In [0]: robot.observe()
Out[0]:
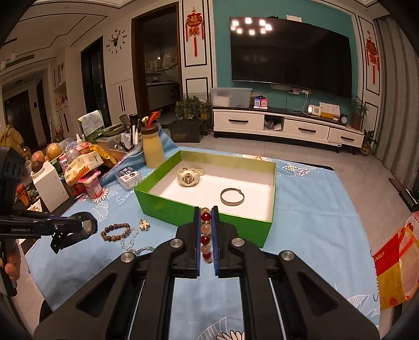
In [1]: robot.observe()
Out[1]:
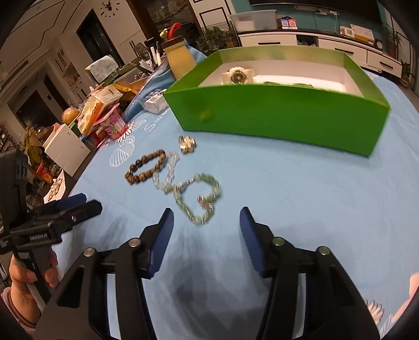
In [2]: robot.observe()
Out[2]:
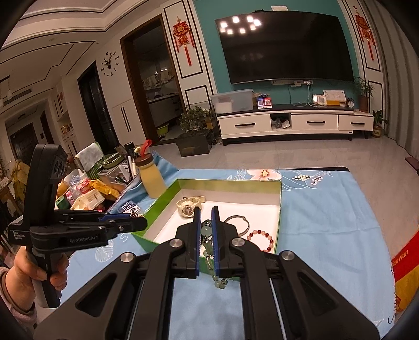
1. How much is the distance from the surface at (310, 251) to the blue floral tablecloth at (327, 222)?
~8.7 cm
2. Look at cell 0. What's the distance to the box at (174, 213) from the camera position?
Approximately 29.6 cm.
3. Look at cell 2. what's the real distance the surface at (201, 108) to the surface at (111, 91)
Best guess: 190.7 cm.
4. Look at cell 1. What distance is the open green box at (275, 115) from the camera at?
The depth is 15.1 cm.
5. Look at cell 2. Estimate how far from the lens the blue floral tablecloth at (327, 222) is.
That's 26.5 cm.
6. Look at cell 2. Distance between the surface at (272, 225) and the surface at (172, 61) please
Roughly 230.0 cm.
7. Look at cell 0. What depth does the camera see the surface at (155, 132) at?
49.0 cm or so.
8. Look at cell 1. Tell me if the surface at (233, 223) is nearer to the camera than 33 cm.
Yes.
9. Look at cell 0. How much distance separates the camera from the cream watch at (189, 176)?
Roughly 42.4 cm.
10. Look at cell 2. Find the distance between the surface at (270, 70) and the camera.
About 152.0 cm from the camera.
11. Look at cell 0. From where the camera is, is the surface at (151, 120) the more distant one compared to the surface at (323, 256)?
Yes.
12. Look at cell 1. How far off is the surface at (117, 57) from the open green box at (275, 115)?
Best guess: 343.2 cm.
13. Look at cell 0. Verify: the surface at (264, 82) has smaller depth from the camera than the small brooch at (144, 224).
No.
